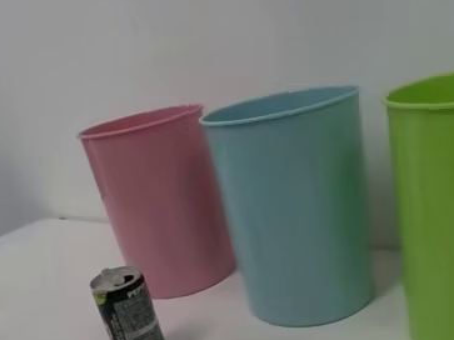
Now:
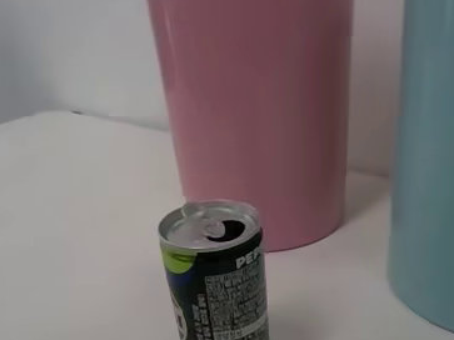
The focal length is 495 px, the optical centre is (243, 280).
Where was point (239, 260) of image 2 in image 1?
[129, 293]
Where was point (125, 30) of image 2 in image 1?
hidden
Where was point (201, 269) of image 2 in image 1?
[111, 300]
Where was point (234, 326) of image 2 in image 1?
[134, 329]
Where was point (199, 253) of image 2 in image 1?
[108, 292]
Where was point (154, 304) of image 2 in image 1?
[107, 335]
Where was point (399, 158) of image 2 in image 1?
[229, 231]
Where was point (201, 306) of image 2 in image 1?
[115, 320]
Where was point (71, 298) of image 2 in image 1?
[57, 338]
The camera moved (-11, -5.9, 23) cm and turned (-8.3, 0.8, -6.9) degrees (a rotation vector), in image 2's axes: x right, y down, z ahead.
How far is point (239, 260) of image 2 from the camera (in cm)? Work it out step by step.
Match in image 1: (129, 293)
Lens distortion: small
With the camera's turn undone = (129, 293) rotated by (8.3, -0.8, 6.9) degrees = (124, 207)
Shift in x = 124 - 239 = -115 px
Pixels from centre = 124 - 243 = -119 px
Depth = (focal length * move right - pixels from centre * move ahead) / shift = (495 * (-11) - (-119) * 23) / (-115) = (-5445 - (-2737)) / (-115) = -2708 / (-115) = 23.5 cm
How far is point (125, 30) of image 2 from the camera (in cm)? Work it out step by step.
Match in image 1: hidden, so can't triangulate
Estimated depth ~ 67.9 cm
